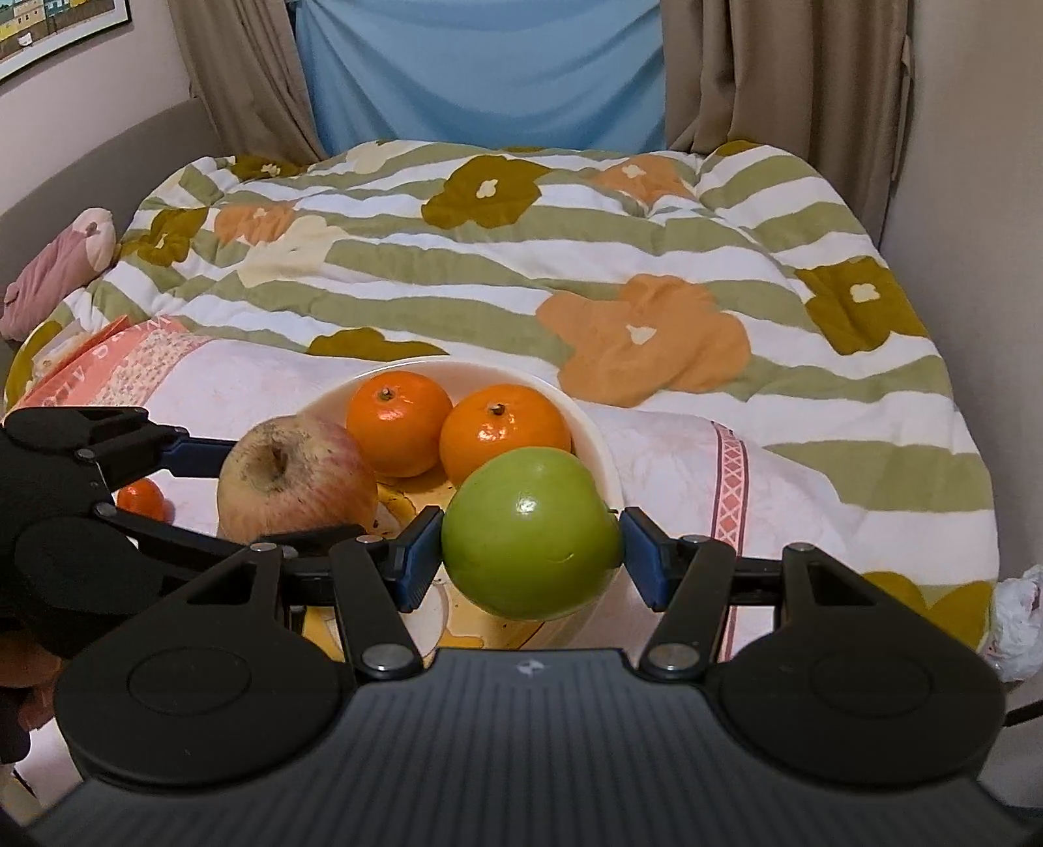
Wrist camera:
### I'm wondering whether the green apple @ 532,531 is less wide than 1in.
no

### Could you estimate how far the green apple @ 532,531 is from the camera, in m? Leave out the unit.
0.113

